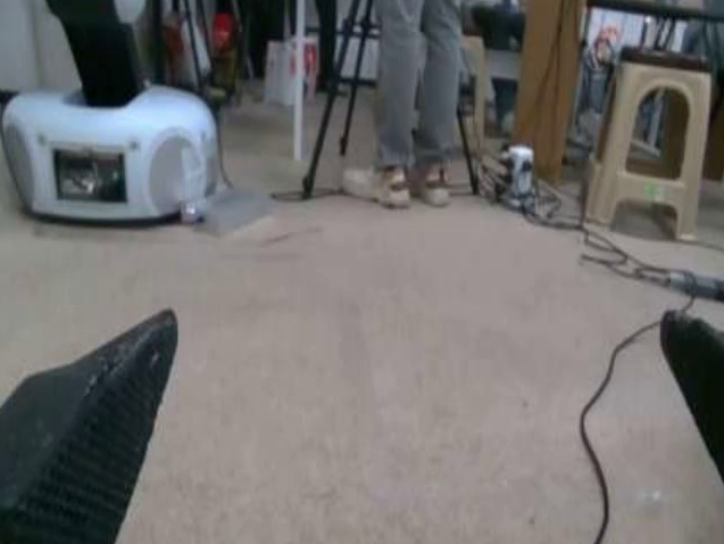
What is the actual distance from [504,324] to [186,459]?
2.293 ft

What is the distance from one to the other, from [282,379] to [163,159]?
67.4cm

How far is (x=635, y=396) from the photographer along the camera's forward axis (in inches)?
39.50

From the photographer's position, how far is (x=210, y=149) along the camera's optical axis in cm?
152.2

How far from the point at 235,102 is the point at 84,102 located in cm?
160.8

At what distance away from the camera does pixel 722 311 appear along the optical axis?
1375 millimetres

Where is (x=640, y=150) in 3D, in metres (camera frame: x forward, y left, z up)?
(1.925, -0.962, 0.313)

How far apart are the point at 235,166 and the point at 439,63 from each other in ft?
2.415

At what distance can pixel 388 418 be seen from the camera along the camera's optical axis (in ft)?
2.873

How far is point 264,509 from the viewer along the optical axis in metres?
0.696

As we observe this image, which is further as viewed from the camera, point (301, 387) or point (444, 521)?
point (301, 387)

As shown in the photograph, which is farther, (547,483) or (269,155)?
(269,155)

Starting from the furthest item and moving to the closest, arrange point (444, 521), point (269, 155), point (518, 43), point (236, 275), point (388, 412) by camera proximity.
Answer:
point (518, 43)
point (269, 155)
point (236, 275)
point (388, 412)
point (444, 521)

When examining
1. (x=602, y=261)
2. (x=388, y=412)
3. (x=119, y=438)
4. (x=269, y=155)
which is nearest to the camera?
(x=119, y=438)

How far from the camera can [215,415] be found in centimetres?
83.5

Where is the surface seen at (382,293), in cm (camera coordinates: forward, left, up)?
(124.9, -4.8, -3.4)

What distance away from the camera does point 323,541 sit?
2.181ft

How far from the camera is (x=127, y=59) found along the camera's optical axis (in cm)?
139.8

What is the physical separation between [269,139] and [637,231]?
141.9 cm

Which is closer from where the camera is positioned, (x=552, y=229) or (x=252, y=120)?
(x=552, y=229)

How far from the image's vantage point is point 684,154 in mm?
1784

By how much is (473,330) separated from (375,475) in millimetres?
451

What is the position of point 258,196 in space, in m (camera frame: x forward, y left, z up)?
(1.612, 0.291, 0.161)
